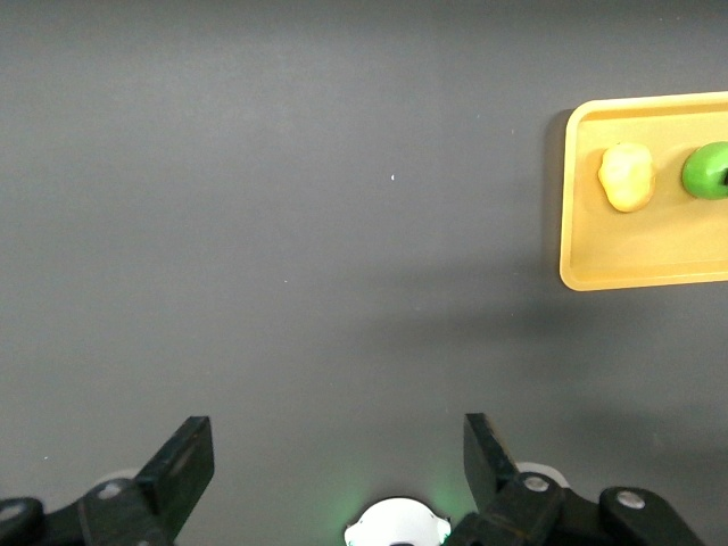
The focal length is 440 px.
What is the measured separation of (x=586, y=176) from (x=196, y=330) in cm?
62.4

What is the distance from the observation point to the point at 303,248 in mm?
651

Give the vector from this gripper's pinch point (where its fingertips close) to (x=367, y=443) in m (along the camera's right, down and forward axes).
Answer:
(0.011, 0.215, 0.575)

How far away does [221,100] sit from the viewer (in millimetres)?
597

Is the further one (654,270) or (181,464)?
(654,270)

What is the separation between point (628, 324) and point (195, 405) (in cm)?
70.7

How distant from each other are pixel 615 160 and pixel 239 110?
0.514 metres

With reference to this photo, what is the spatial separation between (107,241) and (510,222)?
1.943 feet

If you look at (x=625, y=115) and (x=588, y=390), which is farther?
(x=588, y=390)

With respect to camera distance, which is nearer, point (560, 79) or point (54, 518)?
point (54, 518)

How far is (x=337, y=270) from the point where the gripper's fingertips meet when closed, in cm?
50.3

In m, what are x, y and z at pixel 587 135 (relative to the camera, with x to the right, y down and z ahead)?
(0.308, -0.199, 0.613)

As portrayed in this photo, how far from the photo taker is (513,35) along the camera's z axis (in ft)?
1.913

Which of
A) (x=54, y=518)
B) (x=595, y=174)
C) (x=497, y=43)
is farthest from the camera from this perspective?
(x=595, y=174)

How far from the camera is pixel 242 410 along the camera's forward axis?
0.719 meters

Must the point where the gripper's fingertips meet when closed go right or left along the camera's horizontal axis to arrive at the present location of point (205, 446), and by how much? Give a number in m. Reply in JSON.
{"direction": "left", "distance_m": 0.044}

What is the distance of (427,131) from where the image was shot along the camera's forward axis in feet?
2.008

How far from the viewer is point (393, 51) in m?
0.585

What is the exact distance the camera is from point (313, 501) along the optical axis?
2.515ft

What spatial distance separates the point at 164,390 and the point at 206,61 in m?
0.499

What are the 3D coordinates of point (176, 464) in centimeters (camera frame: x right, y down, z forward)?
(-5.3, 5.2, 12.3)

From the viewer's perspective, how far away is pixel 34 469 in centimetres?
74.0

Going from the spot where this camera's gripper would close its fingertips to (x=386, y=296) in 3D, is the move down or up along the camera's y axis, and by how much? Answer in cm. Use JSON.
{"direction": "up", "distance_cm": 3.4}

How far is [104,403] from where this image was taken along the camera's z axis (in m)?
0.710

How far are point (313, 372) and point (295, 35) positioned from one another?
0.487 metres

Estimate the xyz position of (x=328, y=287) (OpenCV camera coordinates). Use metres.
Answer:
(-0.059, 0.014, 0.668)

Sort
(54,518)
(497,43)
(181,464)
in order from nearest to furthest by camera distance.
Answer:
(54,518) < (181,464) < (497,43)
